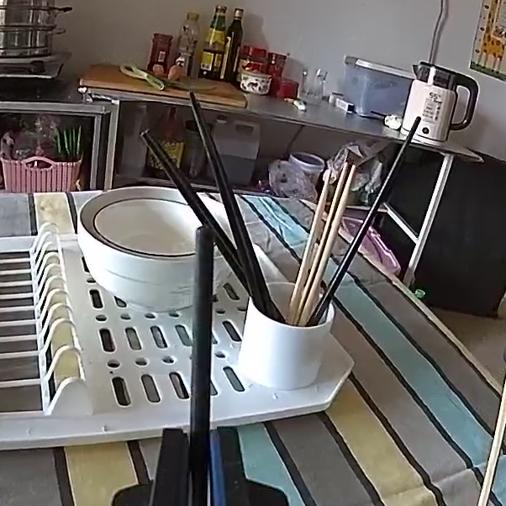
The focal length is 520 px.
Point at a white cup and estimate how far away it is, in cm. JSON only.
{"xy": [280, 355], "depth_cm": 38.6}
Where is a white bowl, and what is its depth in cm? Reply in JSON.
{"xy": [121, 256], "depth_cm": 41.1}
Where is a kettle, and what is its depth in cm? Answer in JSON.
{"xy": [434, 97], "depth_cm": 128.9}
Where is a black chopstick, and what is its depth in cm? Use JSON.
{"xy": [322, 305], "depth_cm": 40.3}
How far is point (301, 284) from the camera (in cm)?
41.8
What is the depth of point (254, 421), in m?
0.37
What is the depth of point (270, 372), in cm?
39.6
